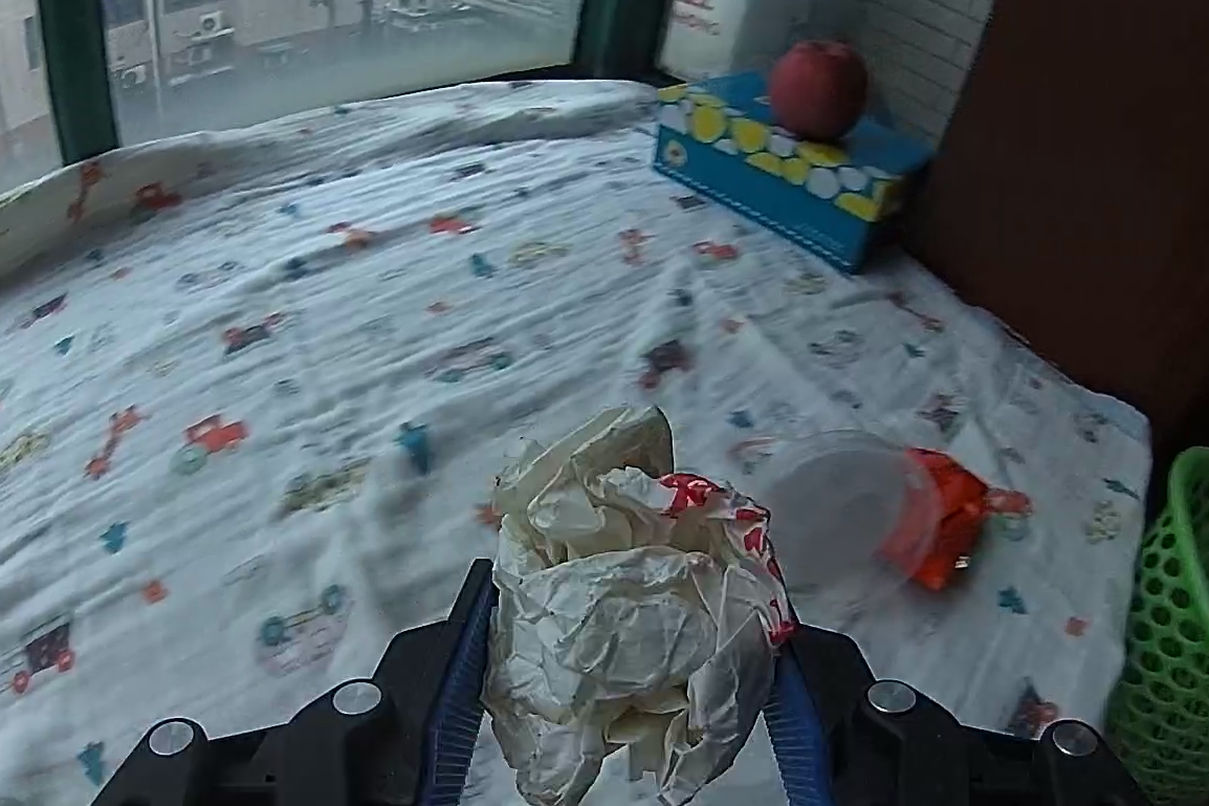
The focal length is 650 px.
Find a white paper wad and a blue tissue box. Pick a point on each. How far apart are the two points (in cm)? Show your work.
White paper wad: at (639, 622), depth: about 8.9 cm
Blue tissue box: at (826, 196), depth: about 46.6 cm
Difference in the image plane: about 25.7 cm
Depth difference = 46.6 - 8.9 = 37.7 cm
Straight-line distance = sqrt(difference in the image plane^2 + depth difference^2) = sqrt(25.7^2 + 37.7^2) = 45.6 cm
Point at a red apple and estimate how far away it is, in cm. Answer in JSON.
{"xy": [819, 83], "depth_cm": 44.3}
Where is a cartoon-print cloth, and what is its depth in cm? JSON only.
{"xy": [109, 452], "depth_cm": 26.8}
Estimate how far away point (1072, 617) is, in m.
0.276
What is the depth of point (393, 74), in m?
0.586
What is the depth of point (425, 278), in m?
0.410
